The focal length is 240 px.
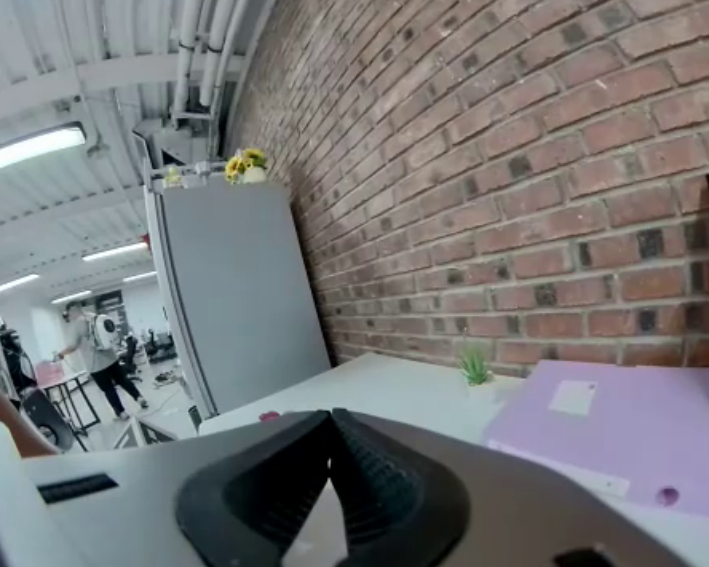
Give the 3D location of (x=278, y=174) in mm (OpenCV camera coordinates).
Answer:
(-390, -573, 1171)

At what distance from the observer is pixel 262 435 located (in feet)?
0.247

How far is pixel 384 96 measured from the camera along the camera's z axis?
558 millimetres

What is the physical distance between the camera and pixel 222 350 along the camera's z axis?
75.9cm

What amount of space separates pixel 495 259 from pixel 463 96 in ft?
1.121

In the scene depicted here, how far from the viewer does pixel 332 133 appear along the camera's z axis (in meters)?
0.758

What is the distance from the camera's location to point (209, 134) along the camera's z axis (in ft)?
5.562

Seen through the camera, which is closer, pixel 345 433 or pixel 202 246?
pixel 345 433

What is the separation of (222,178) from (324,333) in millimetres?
910

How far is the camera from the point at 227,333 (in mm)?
779

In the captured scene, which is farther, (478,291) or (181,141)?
(181,141)

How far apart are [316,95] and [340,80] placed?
0.504 feet

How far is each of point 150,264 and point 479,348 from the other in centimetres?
453.9

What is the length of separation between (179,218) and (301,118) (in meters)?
0.628

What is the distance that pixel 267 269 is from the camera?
2.934ft

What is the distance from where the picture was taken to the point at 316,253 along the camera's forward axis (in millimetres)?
1019

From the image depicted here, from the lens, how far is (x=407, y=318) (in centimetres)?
68.9

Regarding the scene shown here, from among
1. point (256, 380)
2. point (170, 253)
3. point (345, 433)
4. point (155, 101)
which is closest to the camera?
point (345, 433)

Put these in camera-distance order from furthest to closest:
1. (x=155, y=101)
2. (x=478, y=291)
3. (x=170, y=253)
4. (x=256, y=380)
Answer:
(x=155, y=101), (x=256, y=380), (x=170, y=253), (x=478, y=291)

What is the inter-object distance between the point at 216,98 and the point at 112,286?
3.645 m

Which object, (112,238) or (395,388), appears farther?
(112,238)

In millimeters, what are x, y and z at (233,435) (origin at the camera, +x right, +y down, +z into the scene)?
(-43, 55, 72)

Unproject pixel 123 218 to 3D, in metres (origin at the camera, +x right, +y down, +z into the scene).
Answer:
(-3.466, -1.041, 2.698)
